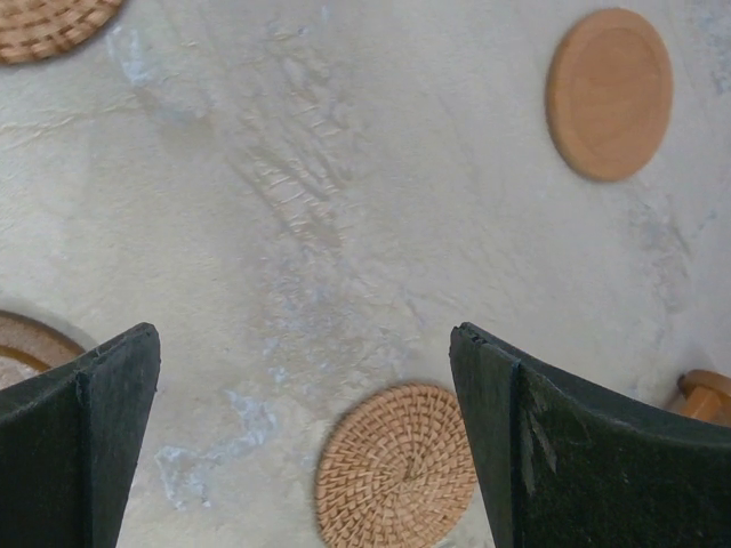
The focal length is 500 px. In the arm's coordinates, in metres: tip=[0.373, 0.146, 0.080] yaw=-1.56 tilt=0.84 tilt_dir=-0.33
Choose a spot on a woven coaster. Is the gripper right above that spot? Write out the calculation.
Woven coaster: at (395, 473)
Spot straight below the gripper: (248, 299)
Gap right in the image ≈ 0.076 m
Gap up in the image ≈ -0.095 m
Image right, in the arm's axes = (cos(yaw), sin(yaw)) = (cos(-1.56), sin(-1.56)) = (0.011, -1.000)
Image up, in the arm's axes = (-sin(yaw), cos(yaw)) = (1.000, 0.011)
Move = gap right · image right + gap up · image up = 0.076 · (0.011, -1.000) + (-0.095) · (1.000, 0.011) = (-0.094, -0.077) m
Target = tip + move = (0.373, 0.146) + (-0.094, -0.077) = (0.279, 0.069) m
Length of the move = √((-0.094)² + (-0.077)²) = 0.122 m
Lined up (within 0.02 m)? 0.122 ≥ 0.02, so no
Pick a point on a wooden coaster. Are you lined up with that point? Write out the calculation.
Wooden coaster: at (611, 79)
Spot straight below the gripper: (248, 299)
Gap right in the image ≈ 0.201 m
Gap up in the image ≈ 0.110 m
Image right, in the arm's axes = (cos(yaw), sin(yaw)) = (cos(-1.56), sin(-1.56)) = (0.011, -1.000)
Image up, in the arm's axes = (-sin(yaw), cos(yaw)) = (1.000, 0.011)
Move = gap right · image right + gap up · image up = 0.201 · (0.011, -1.000) + 0.110 · (1.000, 0.011) = (0.112, -0.200) m
Target = tip + move = (0.373, 0.146) + (0.112, -0.200) = (0.485, -0.054) m
Length of the move = √(0.112² + (-0.200)²) = 0.229 m
Lined up (within 0.02 m)? 0.229 ≥ 0.02, so no
